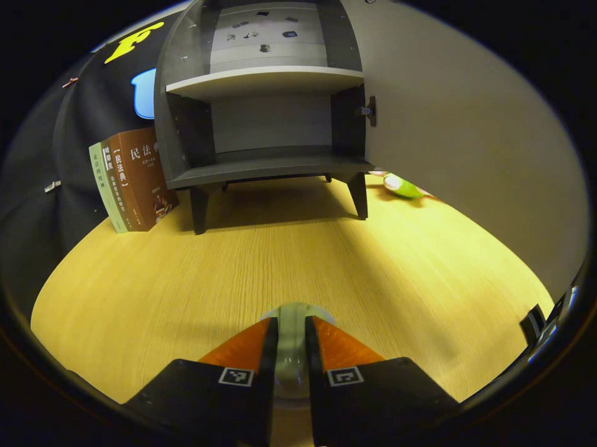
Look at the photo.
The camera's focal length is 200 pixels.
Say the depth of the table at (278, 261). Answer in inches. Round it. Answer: Seen from the camera, the table at (278, 261) lies at a depth of 12 in.
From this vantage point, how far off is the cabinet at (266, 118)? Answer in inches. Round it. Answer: The distance from the camera to the cabinet at (266, 118) is 18 in.
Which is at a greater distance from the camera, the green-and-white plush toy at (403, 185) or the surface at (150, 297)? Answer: Comparing how far the green-and-white plush toy at (403, 185) and the surface at (150, 297) are from the camera, the farther is the green-and-white plush toy at (403, 185).
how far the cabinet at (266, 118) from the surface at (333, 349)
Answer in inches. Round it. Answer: The straight-line distance between the cabinet at (266, 118) and the surface at (333, 349) is 22 in.
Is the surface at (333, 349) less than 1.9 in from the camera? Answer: No
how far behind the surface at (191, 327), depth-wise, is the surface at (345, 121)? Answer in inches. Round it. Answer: The extra depth of the surface at (345, 121) over the surface at (191, 327) is 8 in.
